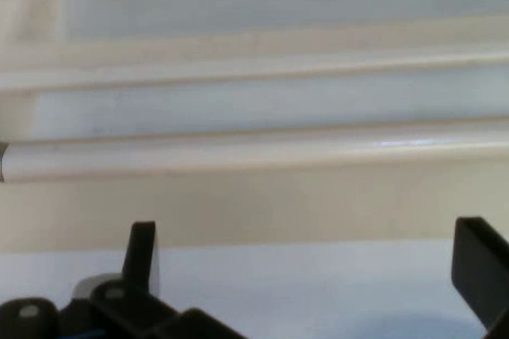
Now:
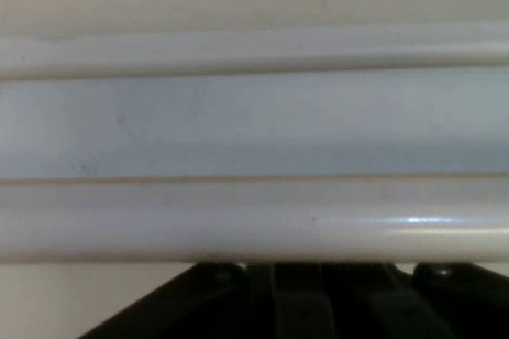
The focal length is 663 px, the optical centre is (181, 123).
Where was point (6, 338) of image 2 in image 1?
[52, 235]
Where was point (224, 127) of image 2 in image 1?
[188, 103]
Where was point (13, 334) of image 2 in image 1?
[56, 232]
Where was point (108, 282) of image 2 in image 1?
[114, 200]
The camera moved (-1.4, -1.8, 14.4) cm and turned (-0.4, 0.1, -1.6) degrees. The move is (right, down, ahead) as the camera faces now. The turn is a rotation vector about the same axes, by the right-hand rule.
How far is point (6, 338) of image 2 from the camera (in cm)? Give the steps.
In image 1: (52, 235)
Lens distortion: small
Corrected for the turn = (52, 235) rotated by (0.4, -0.1, 1.6) degrees = (48, 227)
Parallax in y = 227 - 338 = -111 px
Pixels from centre = 227 - 123 = 104 px
Depth = (focal length * move down - pixels from centre * move ahead) / parallax = (663 * (-1.8) - 104 * 14.4) / (-111) = (-1193.4 - 1497.6) / (-111) = -2691 / (-111) = 24.2 cm
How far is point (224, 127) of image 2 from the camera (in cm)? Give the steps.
In image 1: (188, 103)
Lens distortion: small
Corrected for the turn = (188, 103) rotated by (0.4, -0.1, 1.6) degrees = (187, 99)
Parallax in x = 187 - 224 = -37 px
Pixels from centre = 187 - 181 = 6 px
Depth = (focal length * move right - pixels from centre * move ahead) / parallax = (663 * (-1.4) - 6 * 14.4) / (-37) = (-928.2 - 86.4) / (-37) = -1014.6 / (-37) = 27.4 cm
